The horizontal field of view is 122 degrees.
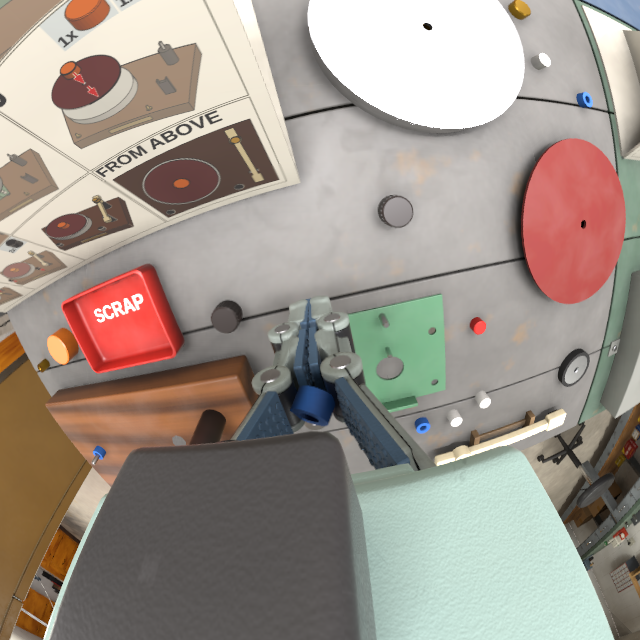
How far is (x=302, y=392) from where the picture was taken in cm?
11.2

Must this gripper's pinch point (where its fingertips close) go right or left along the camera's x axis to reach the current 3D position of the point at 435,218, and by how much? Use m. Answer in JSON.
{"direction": "right", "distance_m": 0.097}

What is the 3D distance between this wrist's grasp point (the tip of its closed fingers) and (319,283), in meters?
0.079

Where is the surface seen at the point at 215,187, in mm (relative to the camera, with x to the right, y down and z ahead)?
(-71, -91, 183)

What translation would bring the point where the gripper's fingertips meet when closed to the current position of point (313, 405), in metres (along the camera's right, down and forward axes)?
(0.001, 0.027, -0.065)

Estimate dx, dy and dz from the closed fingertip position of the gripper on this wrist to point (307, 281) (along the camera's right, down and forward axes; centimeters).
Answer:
(-0.6, -3.6, 7.0)

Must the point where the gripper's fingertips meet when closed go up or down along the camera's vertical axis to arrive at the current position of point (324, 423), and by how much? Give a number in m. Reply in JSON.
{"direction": "down", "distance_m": 0.035}

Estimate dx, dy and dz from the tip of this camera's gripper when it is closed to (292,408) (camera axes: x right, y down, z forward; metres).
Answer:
(-0.007, 0.029, -0.062)

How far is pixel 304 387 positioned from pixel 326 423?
0.64 inches

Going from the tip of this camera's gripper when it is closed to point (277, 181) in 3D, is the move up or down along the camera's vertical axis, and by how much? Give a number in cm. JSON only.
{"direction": "up", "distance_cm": 10.3}

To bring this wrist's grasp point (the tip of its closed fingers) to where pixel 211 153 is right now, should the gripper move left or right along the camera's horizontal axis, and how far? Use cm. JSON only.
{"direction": "left", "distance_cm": 5.9}

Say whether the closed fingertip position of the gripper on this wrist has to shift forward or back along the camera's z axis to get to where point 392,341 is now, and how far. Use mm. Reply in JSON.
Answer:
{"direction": "forward", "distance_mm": 91}

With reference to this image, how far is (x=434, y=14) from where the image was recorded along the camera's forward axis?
5.00 inches

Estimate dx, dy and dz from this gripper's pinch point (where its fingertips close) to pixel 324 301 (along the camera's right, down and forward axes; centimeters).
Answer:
(0.6, -1.6, 0.0)

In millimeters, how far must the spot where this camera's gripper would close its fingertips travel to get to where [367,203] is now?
111

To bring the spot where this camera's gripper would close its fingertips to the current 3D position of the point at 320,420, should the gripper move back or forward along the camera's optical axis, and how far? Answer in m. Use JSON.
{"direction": "back", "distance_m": 0.062}

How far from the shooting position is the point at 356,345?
0.866 ft

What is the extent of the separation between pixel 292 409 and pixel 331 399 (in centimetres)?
1.5

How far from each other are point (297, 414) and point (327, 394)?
15mm

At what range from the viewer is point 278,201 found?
215 mm
